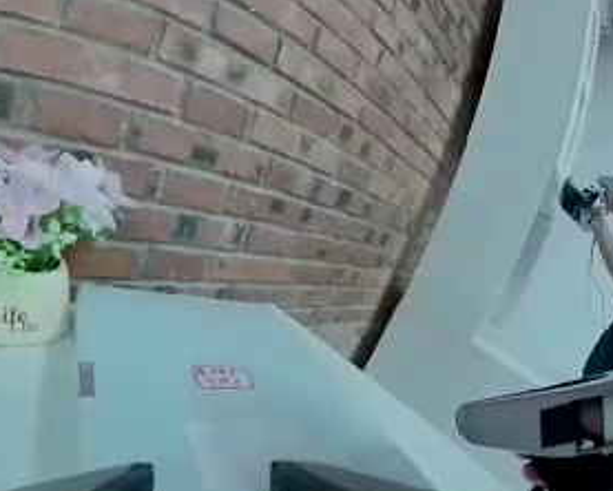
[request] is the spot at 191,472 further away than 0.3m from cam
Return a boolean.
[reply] false
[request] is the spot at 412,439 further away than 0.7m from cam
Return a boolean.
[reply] false
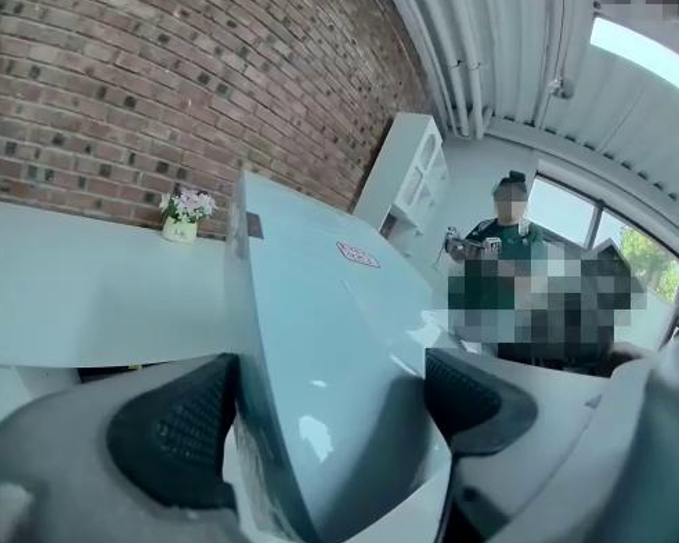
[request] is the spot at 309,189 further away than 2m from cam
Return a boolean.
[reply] false
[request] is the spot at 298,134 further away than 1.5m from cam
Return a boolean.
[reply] false
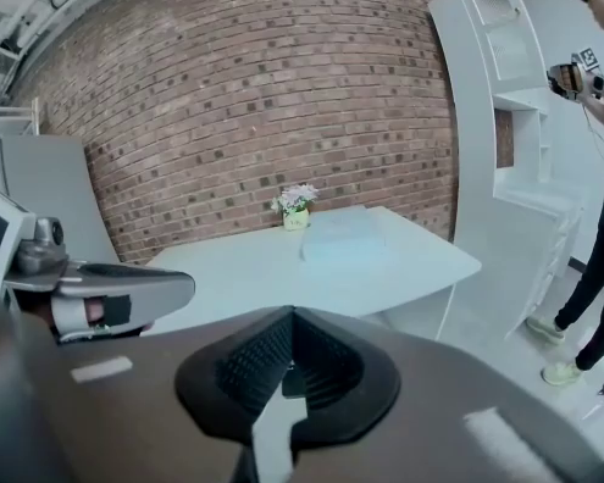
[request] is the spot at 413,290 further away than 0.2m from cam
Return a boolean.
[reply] true
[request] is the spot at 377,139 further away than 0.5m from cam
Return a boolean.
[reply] true
